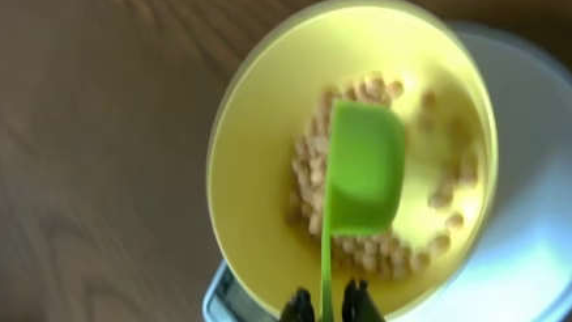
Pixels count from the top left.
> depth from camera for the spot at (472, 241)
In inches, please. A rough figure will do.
5
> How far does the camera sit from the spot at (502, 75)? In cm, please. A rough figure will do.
16
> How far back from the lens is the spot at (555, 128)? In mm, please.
148
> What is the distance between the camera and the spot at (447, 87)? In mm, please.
162
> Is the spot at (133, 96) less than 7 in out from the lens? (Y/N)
N
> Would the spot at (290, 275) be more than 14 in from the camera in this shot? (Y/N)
N
